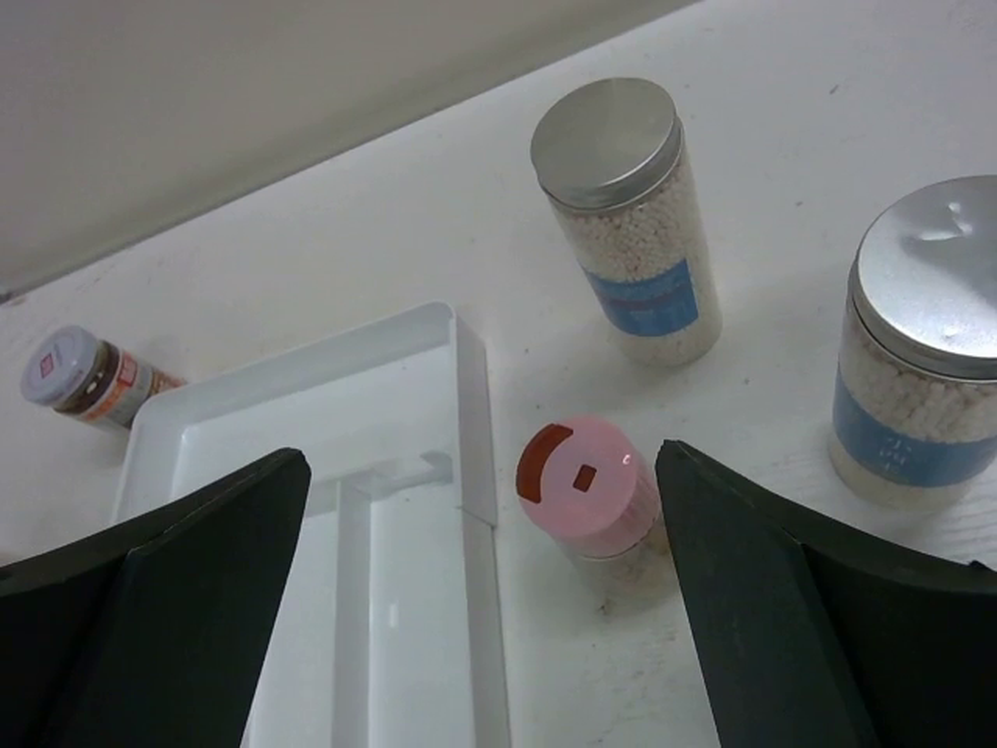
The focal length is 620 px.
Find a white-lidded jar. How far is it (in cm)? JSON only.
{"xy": [78, 374], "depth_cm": 42.5}
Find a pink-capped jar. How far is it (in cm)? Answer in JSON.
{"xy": [586, 490], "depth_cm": 21.9}
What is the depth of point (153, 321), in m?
0.579
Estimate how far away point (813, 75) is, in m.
0.393
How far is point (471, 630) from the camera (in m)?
0.290
